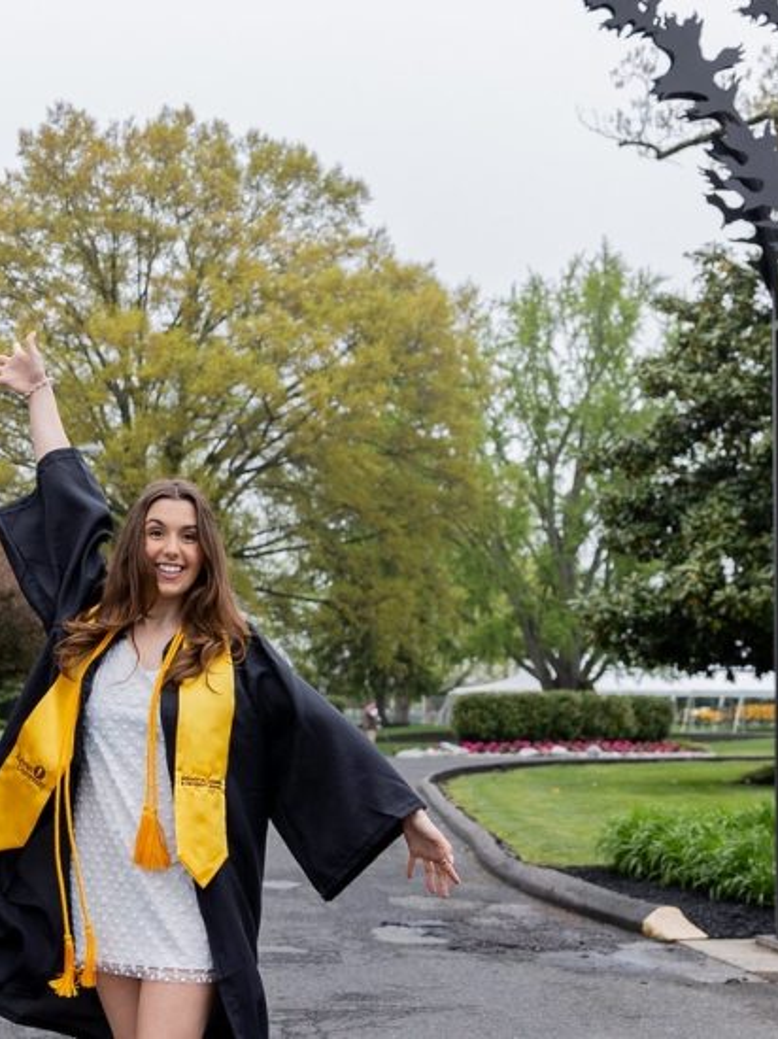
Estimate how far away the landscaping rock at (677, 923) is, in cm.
965.6
